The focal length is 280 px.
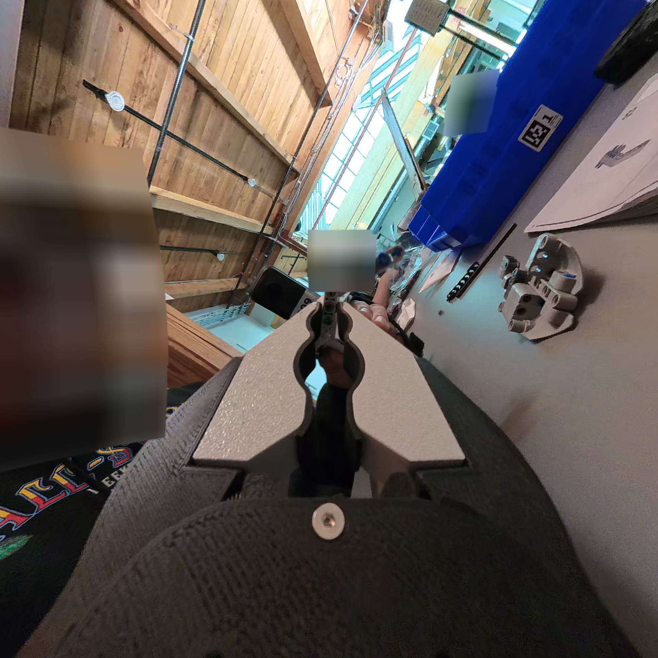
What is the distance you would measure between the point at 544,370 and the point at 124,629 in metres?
0.167

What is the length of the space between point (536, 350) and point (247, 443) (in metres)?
0.157

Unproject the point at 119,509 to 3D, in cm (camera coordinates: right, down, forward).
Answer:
(-4.1, 3.6, 5.5)

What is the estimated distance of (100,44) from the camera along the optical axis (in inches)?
79.13

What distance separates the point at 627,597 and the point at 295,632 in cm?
8.5

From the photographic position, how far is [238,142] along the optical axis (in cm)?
373.7

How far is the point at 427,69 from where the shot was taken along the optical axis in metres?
4.968

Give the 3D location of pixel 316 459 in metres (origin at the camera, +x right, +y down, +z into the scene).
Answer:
(-0.016, 0.170, 0.360)

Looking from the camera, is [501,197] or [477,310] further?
[501,197]

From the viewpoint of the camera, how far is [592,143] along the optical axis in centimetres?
24.3

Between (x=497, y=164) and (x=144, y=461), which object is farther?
(x=497, y=164)

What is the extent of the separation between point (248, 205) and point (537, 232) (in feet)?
17.115

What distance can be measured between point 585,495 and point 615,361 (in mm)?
52

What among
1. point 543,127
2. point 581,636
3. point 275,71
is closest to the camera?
point 581,636

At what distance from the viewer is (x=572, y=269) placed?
0.472ft

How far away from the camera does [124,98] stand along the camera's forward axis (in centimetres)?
231.3

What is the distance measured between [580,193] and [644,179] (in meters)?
0.071

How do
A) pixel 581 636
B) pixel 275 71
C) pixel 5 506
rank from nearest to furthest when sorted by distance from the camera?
1. pixel 581 636
2. pixel 5 506
3. pixel 275 71

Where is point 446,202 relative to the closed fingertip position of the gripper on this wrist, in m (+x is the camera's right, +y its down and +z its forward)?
(0.149, -0.146, 0.198)

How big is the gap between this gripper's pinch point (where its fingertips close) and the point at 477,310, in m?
0.176

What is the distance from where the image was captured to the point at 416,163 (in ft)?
3.733

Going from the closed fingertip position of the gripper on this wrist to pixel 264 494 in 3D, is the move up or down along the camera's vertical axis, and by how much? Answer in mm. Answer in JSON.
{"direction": "down", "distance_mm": 48}

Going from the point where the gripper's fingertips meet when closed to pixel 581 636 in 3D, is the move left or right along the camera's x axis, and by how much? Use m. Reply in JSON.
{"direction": "right", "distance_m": 0.035}

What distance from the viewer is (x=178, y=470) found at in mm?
61

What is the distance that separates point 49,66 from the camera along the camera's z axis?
1.843 m

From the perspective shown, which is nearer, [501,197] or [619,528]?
[619,528]

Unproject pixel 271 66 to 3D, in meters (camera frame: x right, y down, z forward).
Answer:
(-0.732, -3.363, 3.544)
